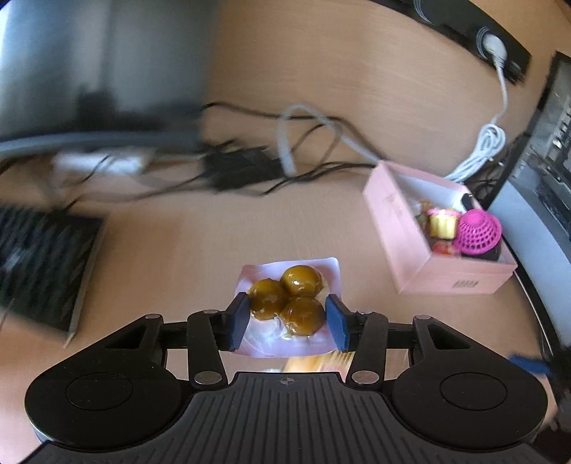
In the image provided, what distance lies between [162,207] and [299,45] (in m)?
0.286

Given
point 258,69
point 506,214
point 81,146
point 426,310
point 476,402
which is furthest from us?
point 506,214

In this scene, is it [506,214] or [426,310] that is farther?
[506,214]

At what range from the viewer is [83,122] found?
8.24 inches

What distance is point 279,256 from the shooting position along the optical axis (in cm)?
29.6

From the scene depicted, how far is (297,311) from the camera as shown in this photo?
14.1cm

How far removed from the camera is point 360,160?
447mm

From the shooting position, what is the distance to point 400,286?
294 millimetres

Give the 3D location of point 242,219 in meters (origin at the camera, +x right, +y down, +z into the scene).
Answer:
(-0.055, -0.020, 0.325)

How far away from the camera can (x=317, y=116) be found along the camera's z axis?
0.374 m

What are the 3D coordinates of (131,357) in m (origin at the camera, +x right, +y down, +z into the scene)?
(-0.046, 0.036, 0.063)

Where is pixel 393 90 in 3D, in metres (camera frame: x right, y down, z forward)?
(0.167, -0.229, 0.353)

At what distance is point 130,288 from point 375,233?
0.312 m

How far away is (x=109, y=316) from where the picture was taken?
7.83 inches

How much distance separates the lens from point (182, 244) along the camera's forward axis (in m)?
0.277

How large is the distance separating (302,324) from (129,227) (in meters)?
0.242

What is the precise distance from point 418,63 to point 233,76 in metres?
0.285

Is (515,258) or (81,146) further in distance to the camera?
(515,258)

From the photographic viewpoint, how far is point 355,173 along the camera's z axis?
464 mm

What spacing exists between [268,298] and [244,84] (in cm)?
31.7

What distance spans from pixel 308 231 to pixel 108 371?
292mm

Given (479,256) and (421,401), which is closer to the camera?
(421,401)

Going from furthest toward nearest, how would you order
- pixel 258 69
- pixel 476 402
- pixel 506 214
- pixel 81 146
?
1. pixel 506 214
2. pixel 258 69
3. pixel 81 146
4. pixel 476 402
